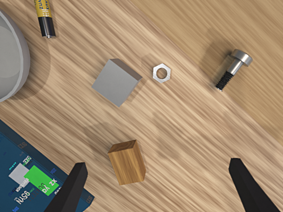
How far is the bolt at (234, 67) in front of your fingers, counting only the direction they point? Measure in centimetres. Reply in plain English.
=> Depth-wise, along the approach, the bolt at (234, 67) lies in front of the fingers by 12.4cm.
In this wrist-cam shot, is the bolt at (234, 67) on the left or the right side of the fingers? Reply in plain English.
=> Horizontally, the bolt at (234, 67) is offset from the gripper to the right.
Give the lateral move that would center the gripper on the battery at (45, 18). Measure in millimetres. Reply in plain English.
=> The sideways correction needed to align the end effector with the battery at (45, 18) is 118mm left.
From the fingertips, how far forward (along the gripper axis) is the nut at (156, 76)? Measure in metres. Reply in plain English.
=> Along where the gripper points, the separation between its tips and the nut at (156, 76) is 0.136m.
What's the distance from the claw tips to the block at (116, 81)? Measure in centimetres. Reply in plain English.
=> The gap between the jaw tips and the block at (116, 81) is about 12.1cm.
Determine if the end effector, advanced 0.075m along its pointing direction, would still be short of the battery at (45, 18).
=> Yes.
